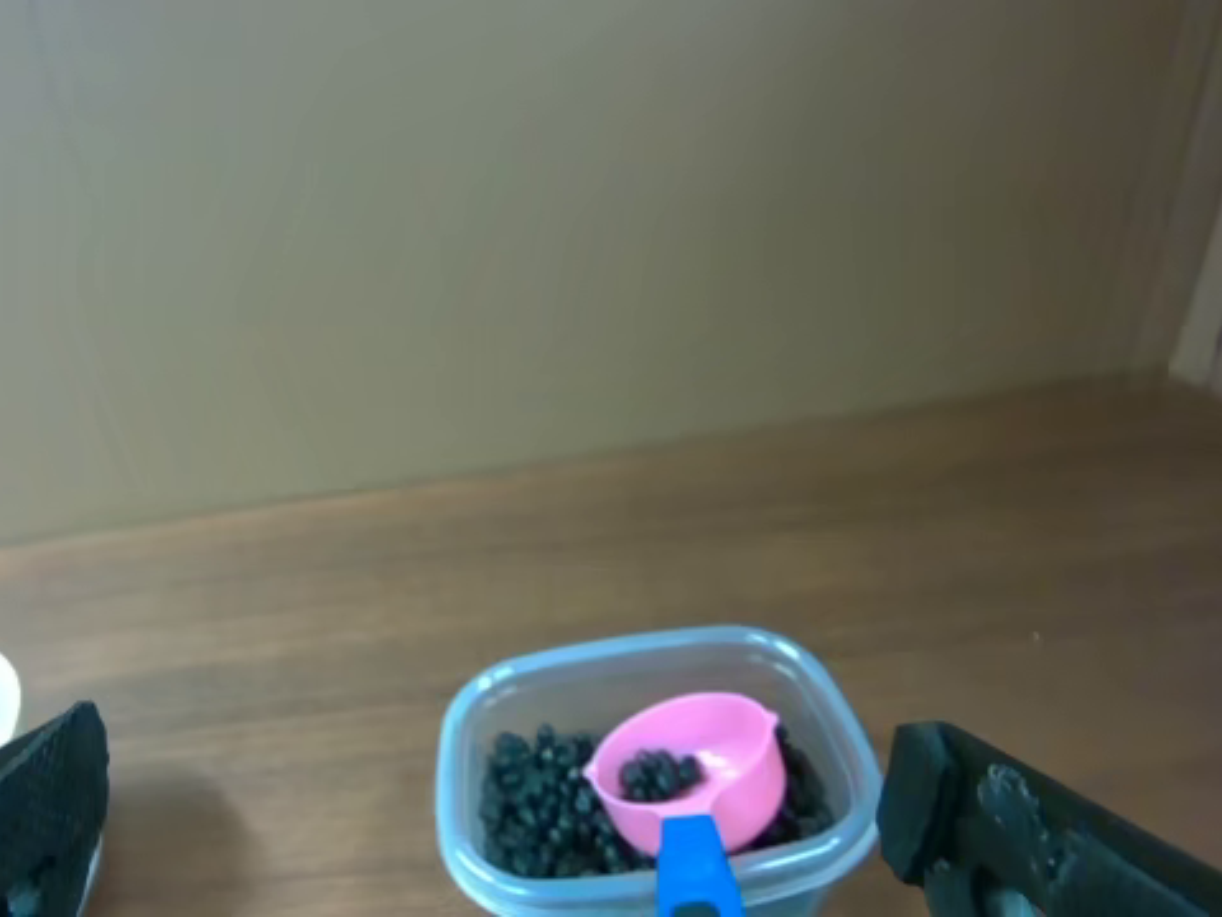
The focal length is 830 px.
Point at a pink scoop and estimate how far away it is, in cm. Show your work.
Location: (716, 727)
Endpoints: (589, 779), (782, 767)
Span in the image = √((782 − 589)² + (779 − 767)²) = 193 px
True span ≈ 7.6 cm
Depth = focal length × true span / span in the image = 830 × 7.6 / 193 = 32.7 cm
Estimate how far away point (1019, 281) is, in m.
0.60
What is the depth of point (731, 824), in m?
0.29
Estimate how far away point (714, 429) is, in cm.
65.2
